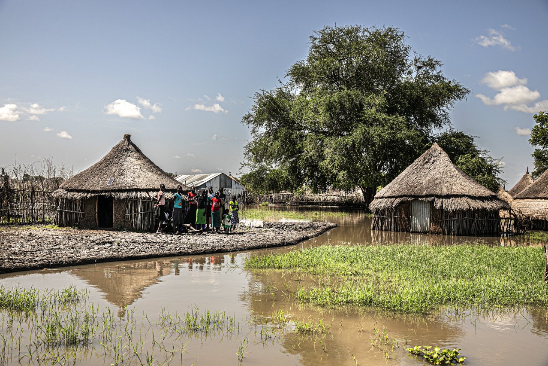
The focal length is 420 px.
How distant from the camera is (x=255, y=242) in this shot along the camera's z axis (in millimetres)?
13203

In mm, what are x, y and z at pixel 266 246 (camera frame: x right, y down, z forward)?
(-245, 1968, 12828)

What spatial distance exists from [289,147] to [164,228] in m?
16.6

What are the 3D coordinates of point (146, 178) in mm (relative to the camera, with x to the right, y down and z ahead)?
(-5188, -165, 16828)

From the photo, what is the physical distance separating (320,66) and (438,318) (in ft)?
83.1

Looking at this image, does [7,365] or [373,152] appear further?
[373,152]

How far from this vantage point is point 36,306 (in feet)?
20.4

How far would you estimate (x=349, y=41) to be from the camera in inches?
1206

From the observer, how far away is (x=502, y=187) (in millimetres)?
34062

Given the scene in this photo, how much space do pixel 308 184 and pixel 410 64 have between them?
39.9ft

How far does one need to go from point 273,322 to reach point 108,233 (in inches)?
426

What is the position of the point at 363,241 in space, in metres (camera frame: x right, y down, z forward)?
(3.32, 2.15, 15.34)

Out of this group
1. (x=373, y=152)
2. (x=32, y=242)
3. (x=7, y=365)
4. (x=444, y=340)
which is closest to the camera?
(x=7, y=365)

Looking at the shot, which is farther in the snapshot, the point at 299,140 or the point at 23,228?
the point at 299,140

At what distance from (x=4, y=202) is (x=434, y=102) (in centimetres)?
2861

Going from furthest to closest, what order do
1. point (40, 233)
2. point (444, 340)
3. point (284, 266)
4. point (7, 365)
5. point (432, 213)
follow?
point (432, 213) → point (40, 233) → point (284, 266) → point (444, 340) → point (7, 365)

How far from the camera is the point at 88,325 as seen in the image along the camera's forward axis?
528 cm

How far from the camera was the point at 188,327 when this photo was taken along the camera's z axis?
18.1ft

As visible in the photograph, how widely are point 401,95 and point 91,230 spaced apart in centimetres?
2332

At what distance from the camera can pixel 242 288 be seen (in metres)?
7.71

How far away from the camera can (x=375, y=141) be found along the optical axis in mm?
25406

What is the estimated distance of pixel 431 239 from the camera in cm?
1602

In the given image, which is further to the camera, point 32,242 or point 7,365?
point 32,242
